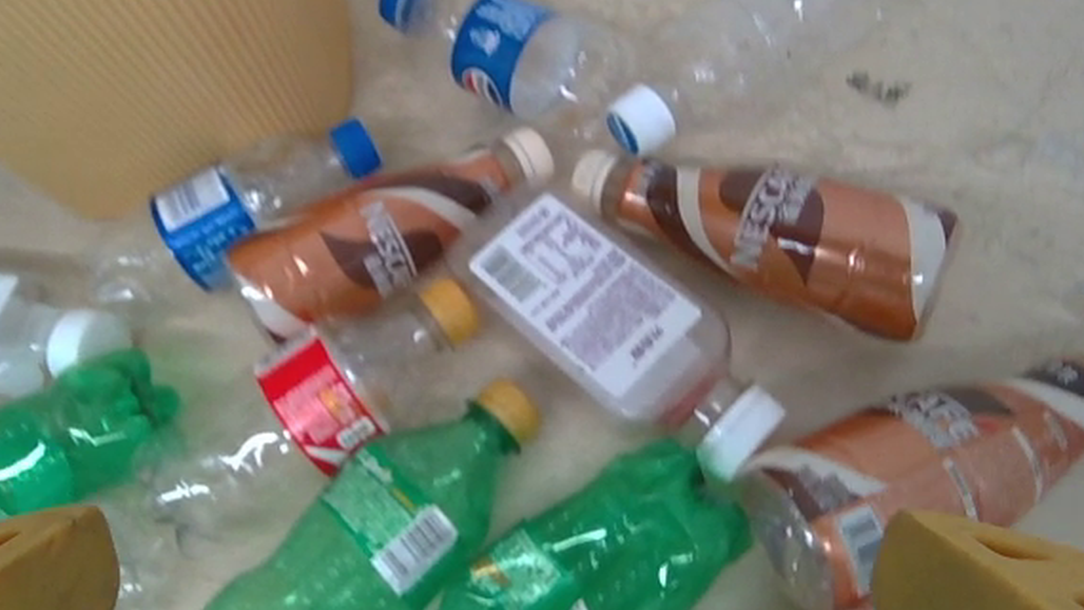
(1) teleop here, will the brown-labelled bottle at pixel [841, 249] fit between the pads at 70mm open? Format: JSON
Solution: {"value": true}
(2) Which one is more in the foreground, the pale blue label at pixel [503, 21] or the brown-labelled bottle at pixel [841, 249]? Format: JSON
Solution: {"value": "brown-labelled bottle"}
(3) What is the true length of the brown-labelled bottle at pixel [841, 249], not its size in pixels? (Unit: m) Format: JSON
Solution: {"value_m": 0.162}
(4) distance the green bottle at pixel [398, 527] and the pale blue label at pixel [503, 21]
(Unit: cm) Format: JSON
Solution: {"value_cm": 24.7}
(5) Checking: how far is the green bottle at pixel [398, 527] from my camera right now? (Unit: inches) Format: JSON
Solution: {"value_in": 10.9}
